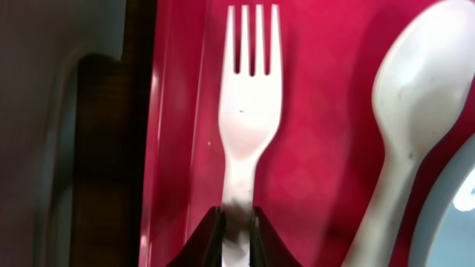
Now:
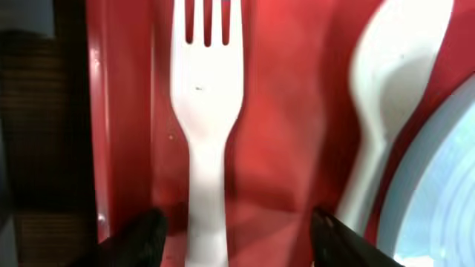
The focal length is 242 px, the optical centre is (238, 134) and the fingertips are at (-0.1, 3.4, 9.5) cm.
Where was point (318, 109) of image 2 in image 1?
[346, 128]
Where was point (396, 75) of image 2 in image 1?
[428, 97]
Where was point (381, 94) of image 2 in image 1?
[409, 114]
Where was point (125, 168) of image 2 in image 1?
[169, 168]
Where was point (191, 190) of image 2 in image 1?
[224, 198]
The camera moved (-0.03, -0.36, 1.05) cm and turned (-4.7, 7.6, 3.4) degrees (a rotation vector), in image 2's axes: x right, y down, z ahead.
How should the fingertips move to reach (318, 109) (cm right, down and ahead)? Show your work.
Same point in image 1: (346, 128)
Lens distortion: small
Without the rotation = (346, 128) rotated by (4.7, -7.6, -3.4) degrees = (309, 104)
Parallax in x = 309 − 318 = -9 px, too small to triangulate
Depth by eye ≈ 9.4 cm
Right of the camera = (x − centre x) × depth / focal length = (318 − 238) × 9.4 / 242 = 3.1 cm
Down from the camera = (y − centre y) × depth / focal length = (109 − 134) × 9.4 / 242 = -1.0 cm
From the fingertips = (right, down, depth) − fingertips = (3.1, -1.0, 9.4) − (-0.1, 3.4, 9.5) = (3.2, -4.4, -0.1) cm
Between the fingers? no
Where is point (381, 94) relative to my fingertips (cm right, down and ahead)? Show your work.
Same point in image 1: (409, 114)
Lens distortion: small
Without the rotation = (409, 114) rotated by (4.7, -7.6, -3.4) degrees = (364, 88)
Parallax in x = 364 − 381 = -17 px
Pixels from centre = 364 − 238 = 126 px
Depth = (focal length × move right − pixels from centre × move ahead) / parallax = (242 × (-0.03) − 126 × 1.05) / (-17) = (-7.26 − 132.3) / (-17) = -139.56 / (-17) = 8.2 cm
Right of the camera = (x − centre x) × depth / focal length = (381 − 238) × 8.2 / 242 = 4.8 cm
Down from the camera = (y − centre y) × depth / focal length = (94 − 134) × 8.2 / 242 = -1.4 cm
From the fingertips = (right, down, depth) − fingertips = (4.8, -1.4, 8.2) − (-0.1, 3.4, 9.5) = (4.9, -4.8, -1.3) cm
Between the fingers? no
